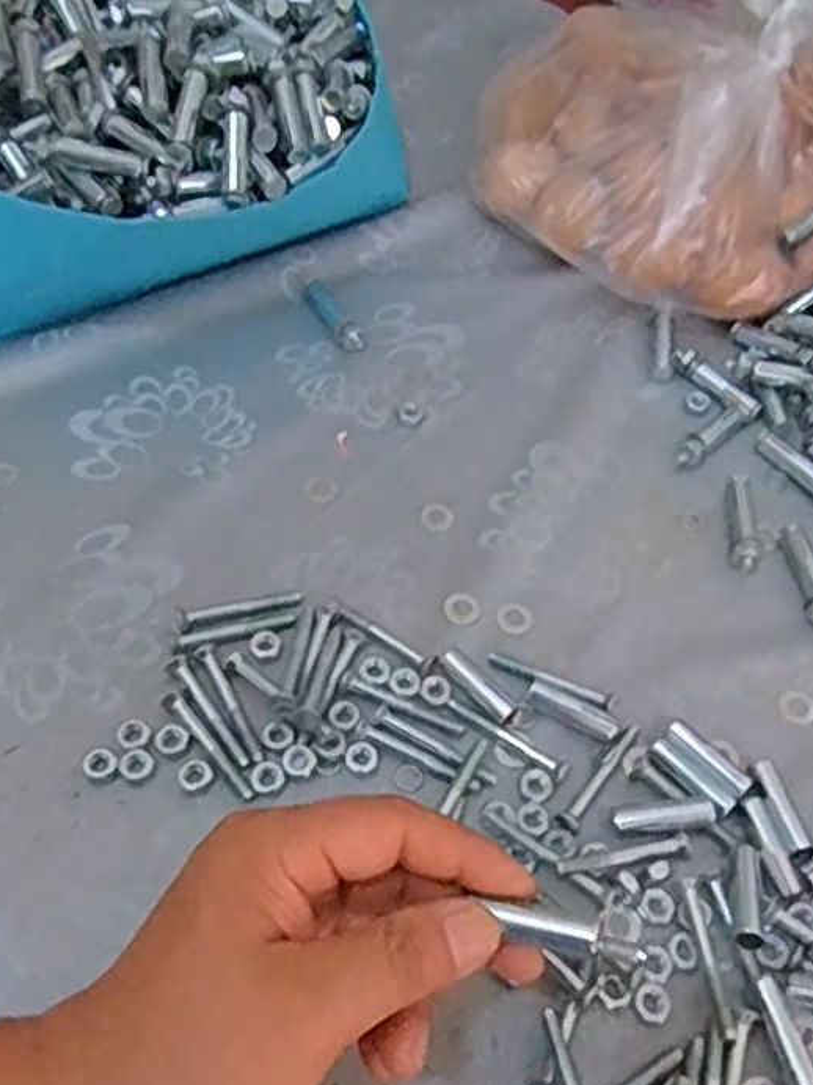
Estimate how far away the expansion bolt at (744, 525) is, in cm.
47.5
